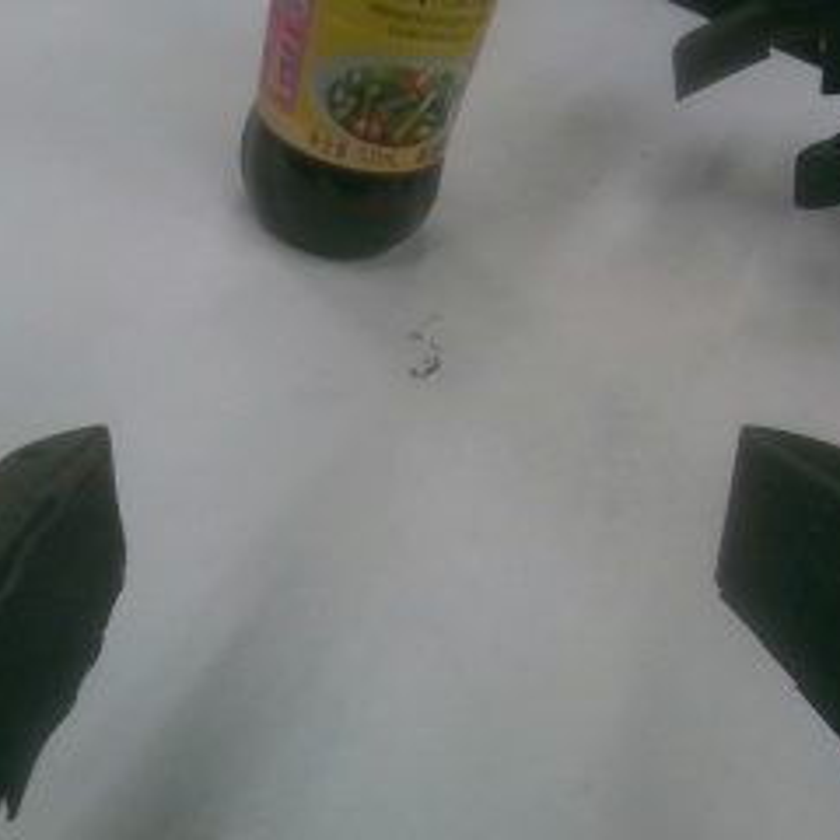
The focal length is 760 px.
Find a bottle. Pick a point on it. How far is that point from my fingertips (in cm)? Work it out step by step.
Where the fingertips would meet: pixel (415, 463), depth ≈ 11.2 cm
Bottle: pixel (369, 61), depth ≈ 19.3 cm
Forward = object depth − fingertip depth = 19.3 − 11.2 = 8.1 cm
Right of the fingertips ≈ -0.4 cm
Down from the fingertips ≈ -9.8 cm
Straight-line distance = √(forward² + right² + down²) = √(8.1² + (-0.4)² + (-9.8)²) = 12.7 cm
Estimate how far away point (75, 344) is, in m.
0.200
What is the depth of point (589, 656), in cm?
17.3
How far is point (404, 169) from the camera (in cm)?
22.1
